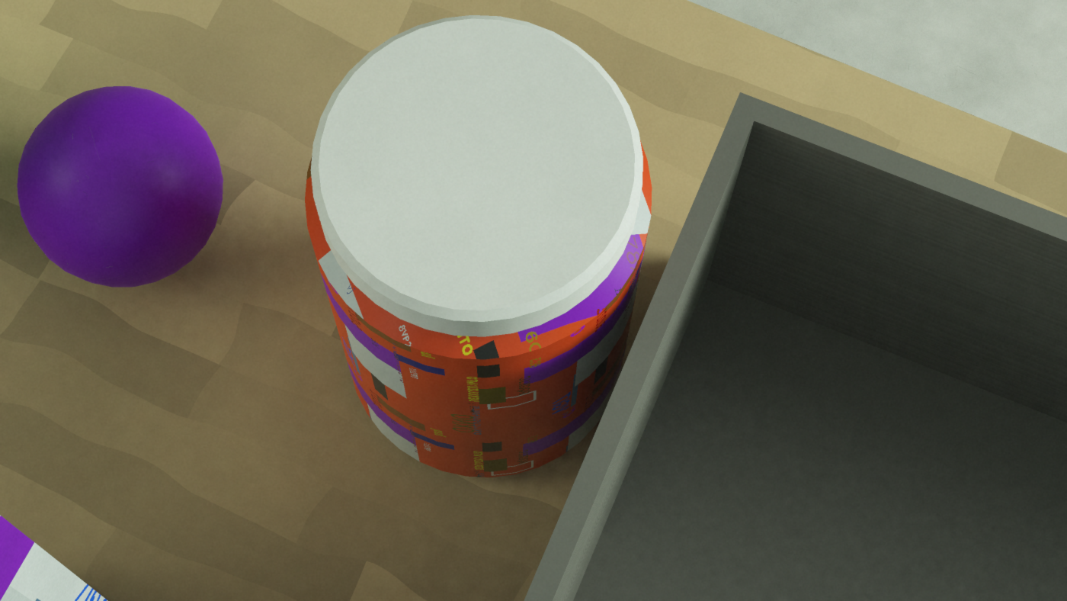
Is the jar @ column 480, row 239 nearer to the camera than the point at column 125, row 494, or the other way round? The jar @ column 480, row 239.
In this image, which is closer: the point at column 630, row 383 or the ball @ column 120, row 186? The point at column 630, row 383.
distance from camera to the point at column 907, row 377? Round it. 0.55 m.
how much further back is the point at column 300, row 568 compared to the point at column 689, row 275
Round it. 0.10 m.
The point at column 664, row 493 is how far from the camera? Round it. 0.54 m.
